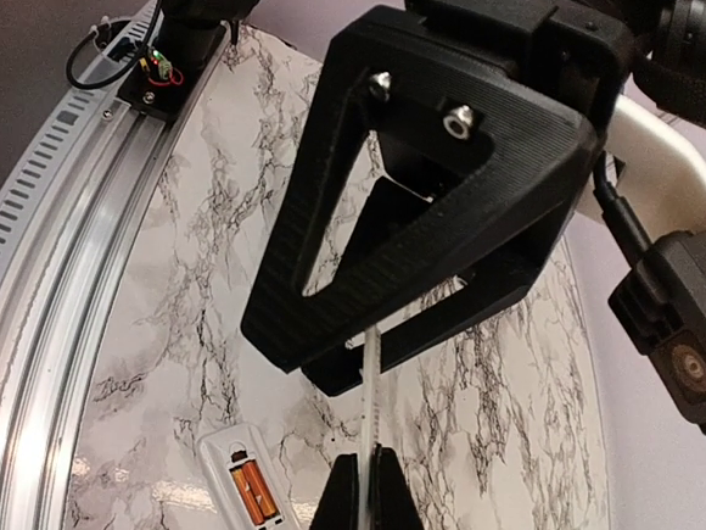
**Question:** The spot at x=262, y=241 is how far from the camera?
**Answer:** 15.0 inches

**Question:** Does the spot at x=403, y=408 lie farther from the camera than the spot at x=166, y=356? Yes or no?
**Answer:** Yes

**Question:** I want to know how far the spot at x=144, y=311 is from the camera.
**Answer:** 11.4 inches

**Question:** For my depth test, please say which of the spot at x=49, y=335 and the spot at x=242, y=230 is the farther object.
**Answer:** The spot at x=242, y=230

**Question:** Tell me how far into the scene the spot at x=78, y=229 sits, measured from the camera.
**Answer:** 11.1 inches

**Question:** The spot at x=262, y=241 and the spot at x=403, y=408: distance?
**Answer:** 8.1 inches

